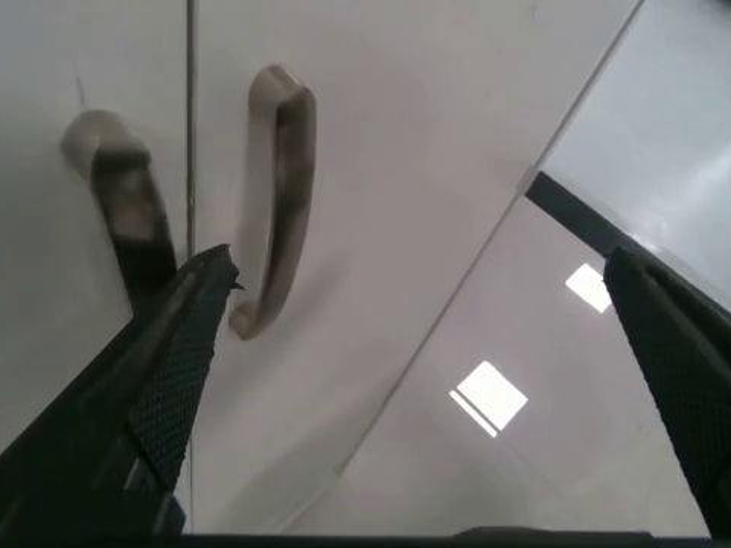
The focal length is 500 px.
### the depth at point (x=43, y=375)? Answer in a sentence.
Looking through the camera, point (x=43, y=375) is about 15.8 centimetres away.

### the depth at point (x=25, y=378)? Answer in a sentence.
Looking through the camera, point (x=25, y=378) is about 15.3 centimetres away.

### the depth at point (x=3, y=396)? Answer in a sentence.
Looking through the camera, point (x=3, y=396) is about 15.1 centimetres away.

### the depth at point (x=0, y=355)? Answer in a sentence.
Looking through the camera, point (x=0, y=355) is about 14.2 centimetres away.

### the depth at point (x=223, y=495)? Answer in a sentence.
Looking through the camera, point (x=223, y=495) is about 36.4 centimetres away.

